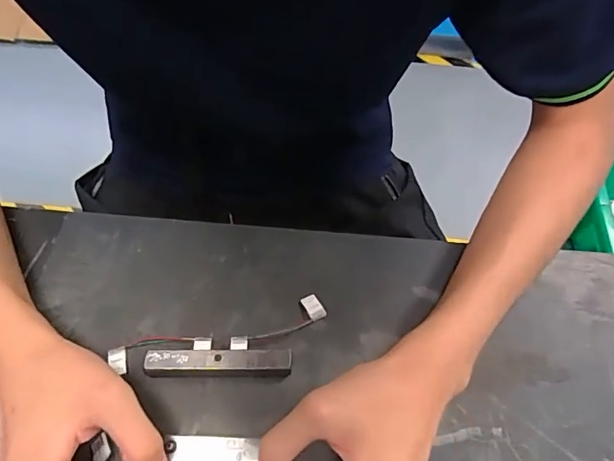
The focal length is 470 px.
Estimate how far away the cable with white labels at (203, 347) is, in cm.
33.5
